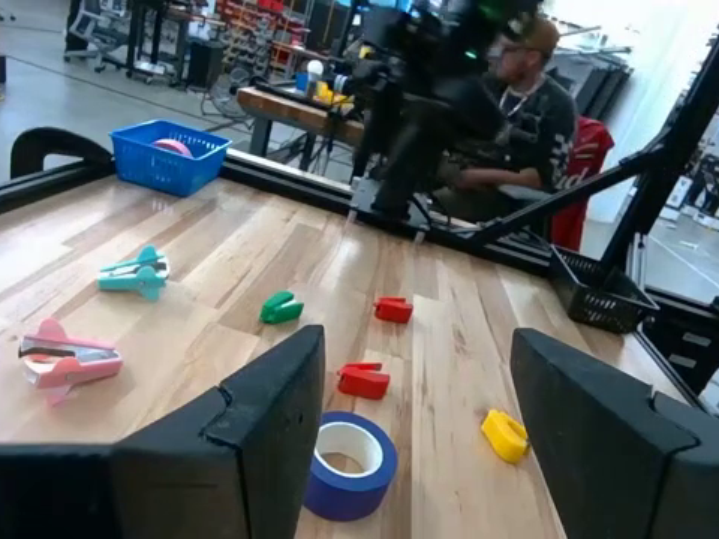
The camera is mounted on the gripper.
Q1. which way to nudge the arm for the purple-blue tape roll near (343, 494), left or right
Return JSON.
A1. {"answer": "left"}

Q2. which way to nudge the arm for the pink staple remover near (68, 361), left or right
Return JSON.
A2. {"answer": "left"}

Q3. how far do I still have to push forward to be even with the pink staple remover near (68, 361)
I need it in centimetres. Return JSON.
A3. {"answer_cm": 17.0}

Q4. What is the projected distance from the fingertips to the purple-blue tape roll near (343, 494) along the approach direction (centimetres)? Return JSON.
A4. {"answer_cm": 11.8}

